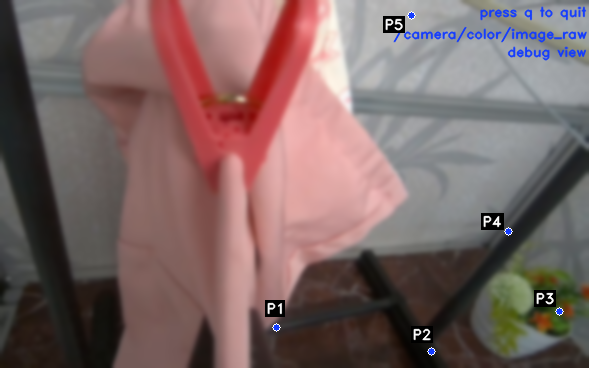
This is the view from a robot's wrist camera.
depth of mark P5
0.519 m.
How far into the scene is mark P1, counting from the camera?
0.615 m.
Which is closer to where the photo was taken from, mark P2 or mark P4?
Mark P4.
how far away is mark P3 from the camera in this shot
0.679 m.
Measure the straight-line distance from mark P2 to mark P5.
0.551 m.
